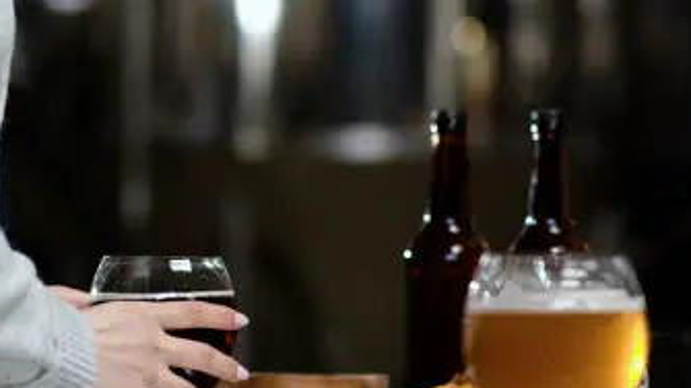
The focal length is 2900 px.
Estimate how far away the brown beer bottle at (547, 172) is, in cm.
197.0
